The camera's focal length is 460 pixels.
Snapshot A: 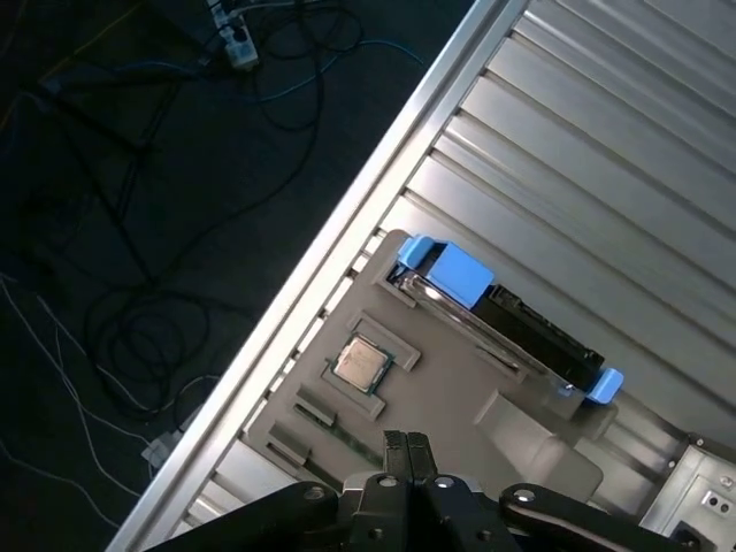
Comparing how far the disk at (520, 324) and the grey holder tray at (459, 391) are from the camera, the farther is the grey holder tray.
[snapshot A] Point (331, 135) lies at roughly 1.21m from the camera.
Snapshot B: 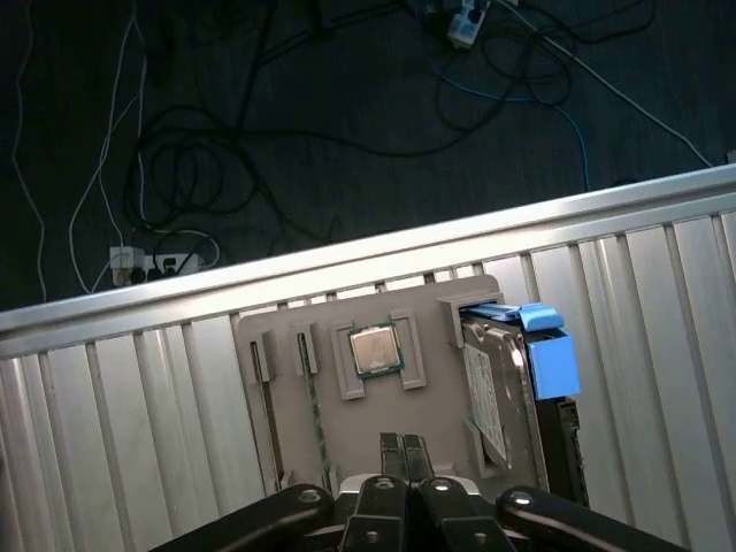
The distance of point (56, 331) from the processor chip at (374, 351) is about 0.26m.
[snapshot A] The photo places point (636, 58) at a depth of 0.37m.
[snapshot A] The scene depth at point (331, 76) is 1.22m.
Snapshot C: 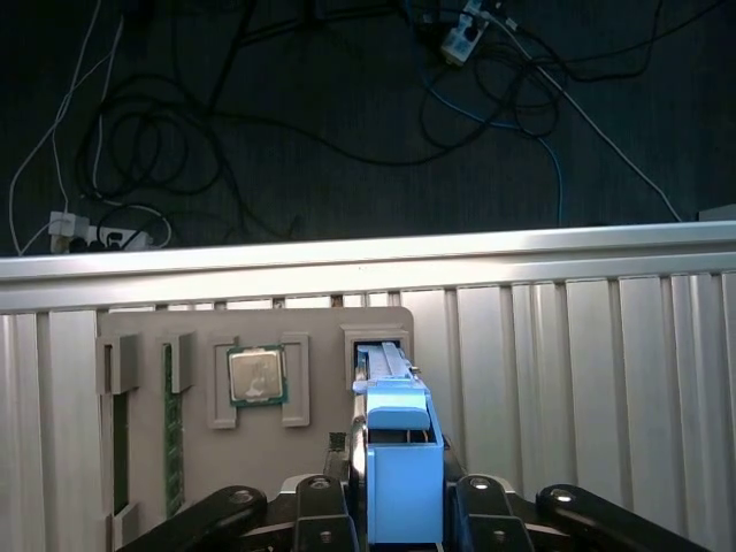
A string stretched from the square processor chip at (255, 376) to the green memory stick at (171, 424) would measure 0.06m.
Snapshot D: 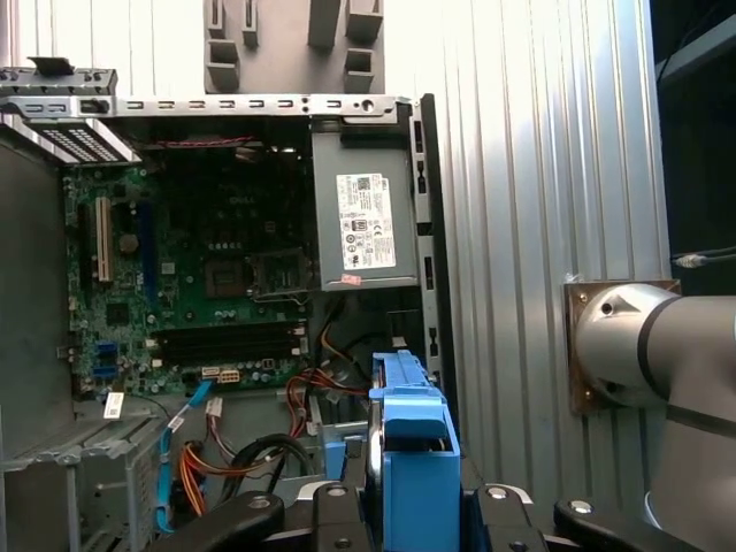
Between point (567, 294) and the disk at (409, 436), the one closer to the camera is the disk at (409, 436).
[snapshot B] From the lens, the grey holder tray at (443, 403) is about 0.35m away.
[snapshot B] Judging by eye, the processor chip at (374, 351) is 0.35m from the camera.
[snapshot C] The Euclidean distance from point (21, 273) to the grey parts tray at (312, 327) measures 0.20m.
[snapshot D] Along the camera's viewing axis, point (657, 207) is 0.60m out.
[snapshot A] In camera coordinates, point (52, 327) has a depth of 1.22m.
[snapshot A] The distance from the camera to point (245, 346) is 0.37m.
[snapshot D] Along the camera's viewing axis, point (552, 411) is 0.56m out.
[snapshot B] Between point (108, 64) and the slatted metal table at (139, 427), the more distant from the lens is point (108, 64).
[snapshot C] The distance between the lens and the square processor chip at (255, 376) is 0.29m.
